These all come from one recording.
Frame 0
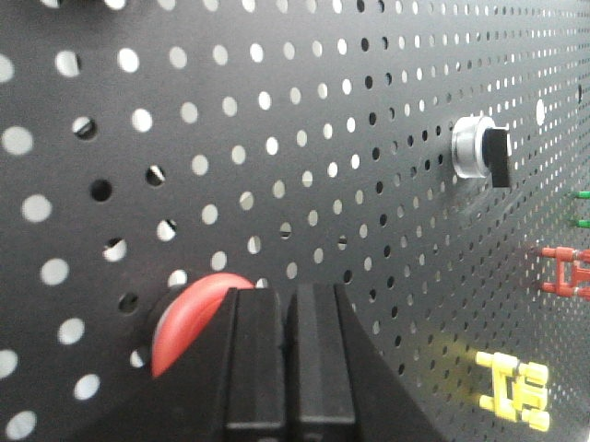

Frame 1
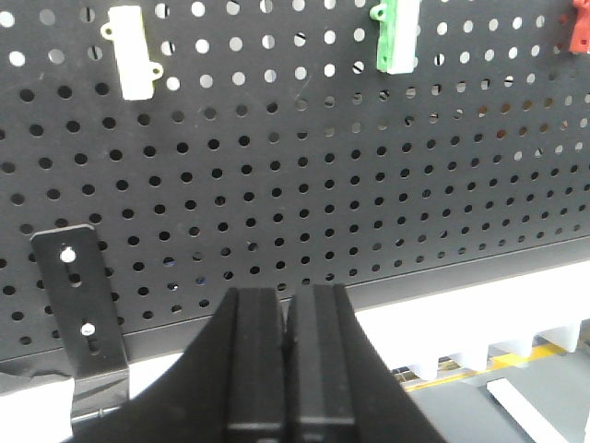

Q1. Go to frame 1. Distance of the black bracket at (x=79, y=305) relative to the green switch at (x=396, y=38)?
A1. ~0.212 metres

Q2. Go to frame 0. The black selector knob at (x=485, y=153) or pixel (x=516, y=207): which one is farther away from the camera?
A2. pixel (x=516, y=207)

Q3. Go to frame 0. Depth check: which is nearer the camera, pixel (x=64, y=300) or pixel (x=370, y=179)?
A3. pixel (x=64, y=300)

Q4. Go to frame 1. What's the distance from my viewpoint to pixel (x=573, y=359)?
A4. ~1.373 metres

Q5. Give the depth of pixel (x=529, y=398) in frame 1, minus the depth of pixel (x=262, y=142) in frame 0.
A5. 1.093 metres

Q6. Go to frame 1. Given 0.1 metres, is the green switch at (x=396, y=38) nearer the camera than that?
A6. no

